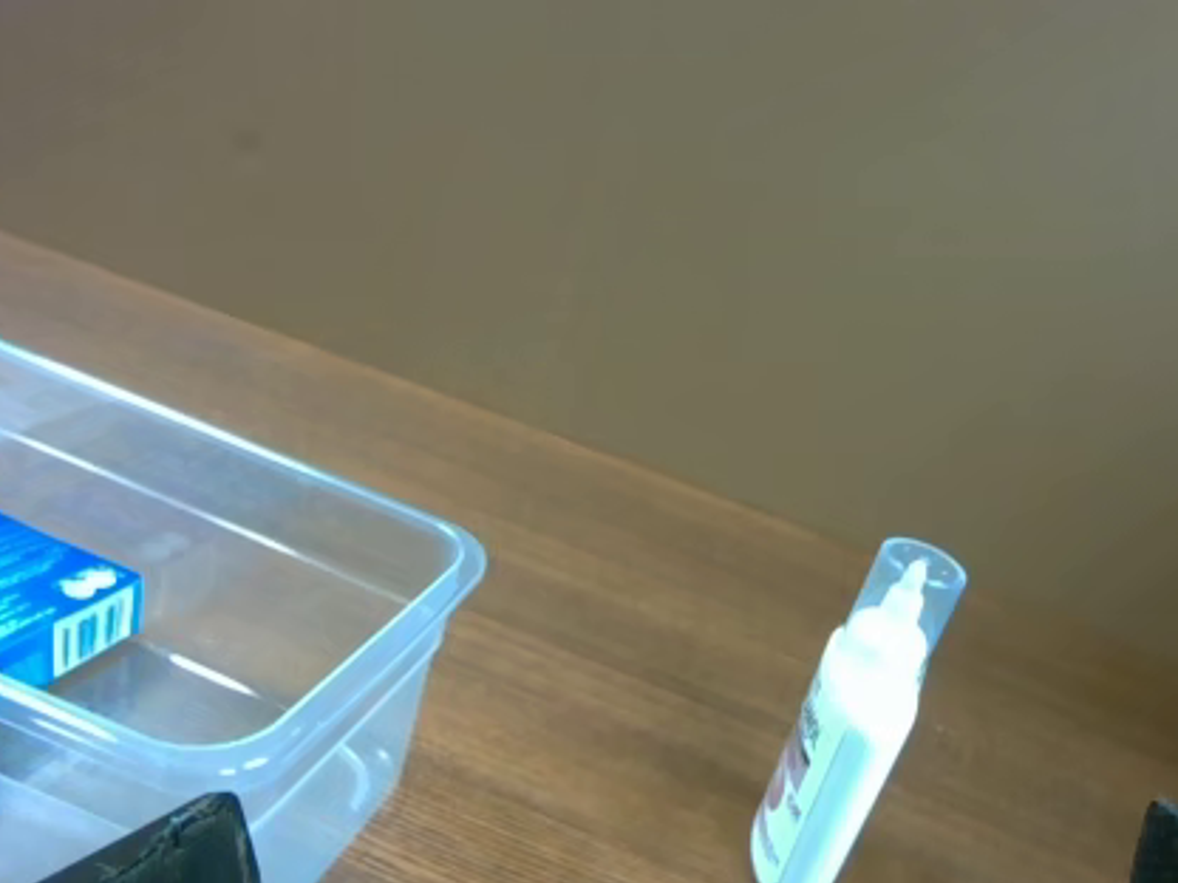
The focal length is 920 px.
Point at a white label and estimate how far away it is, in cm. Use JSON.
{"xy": [794, 791], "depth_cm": 32.3}
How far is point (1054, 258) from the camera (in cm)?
53.4
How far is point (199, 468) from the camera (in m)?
0.318
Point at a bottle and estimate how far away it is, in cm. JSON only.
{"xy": [856, 720], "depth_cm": 29.5}
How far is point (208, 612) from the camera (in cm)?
34.8
